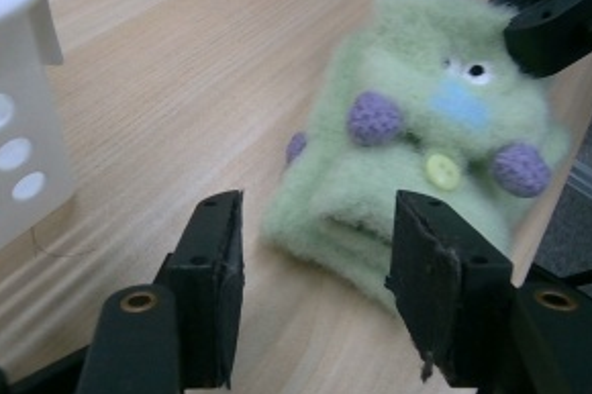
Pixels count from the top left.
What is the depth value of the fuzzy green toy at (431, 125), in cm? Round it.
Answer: 12 cm
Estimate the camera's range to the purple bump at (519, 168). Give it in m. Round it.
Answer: 0.13 m
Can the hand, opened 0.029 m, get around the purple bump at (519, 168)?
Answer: Yes
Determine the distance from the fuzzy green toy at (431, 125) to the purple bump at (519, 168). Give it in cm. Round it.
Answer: 3 cm
